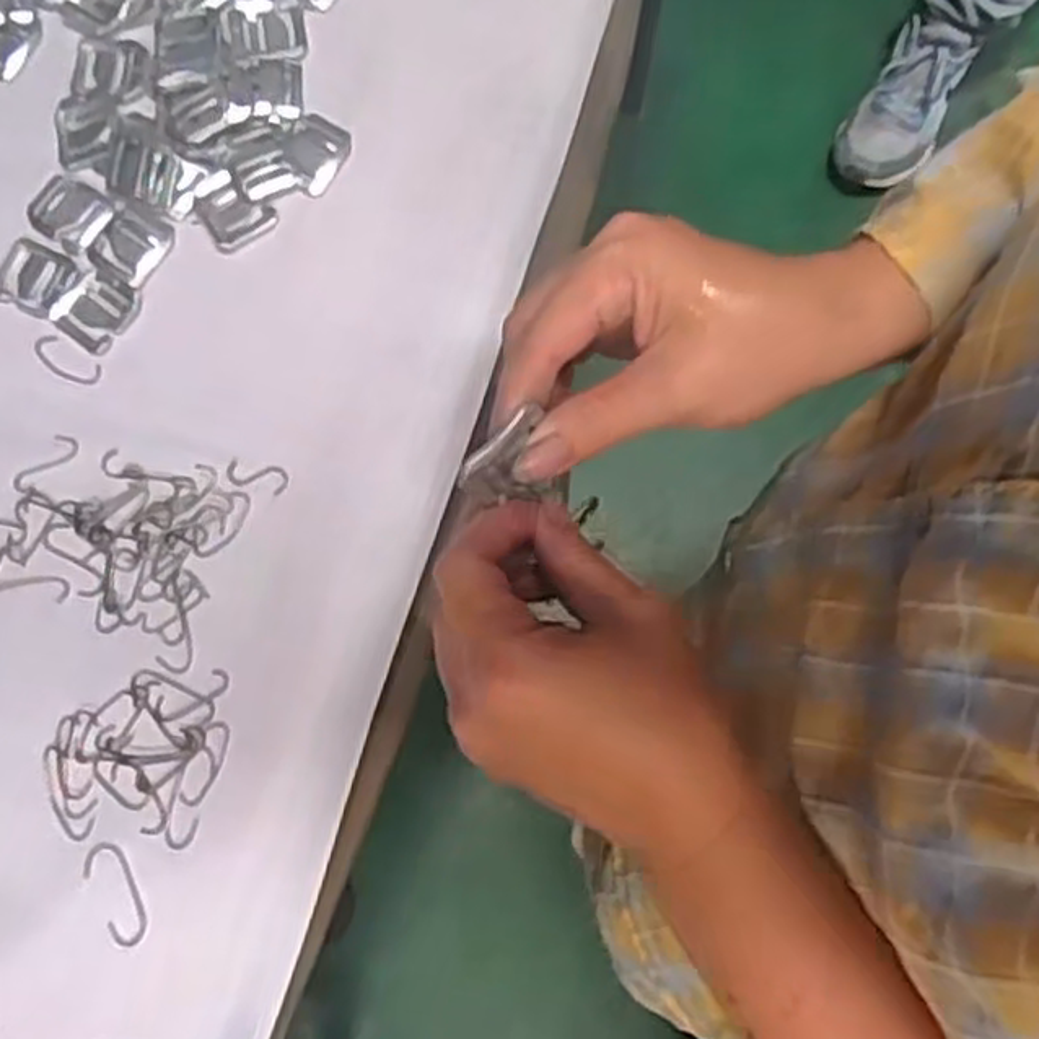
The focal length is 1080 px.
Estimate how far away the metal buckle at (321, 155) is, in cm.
50.2
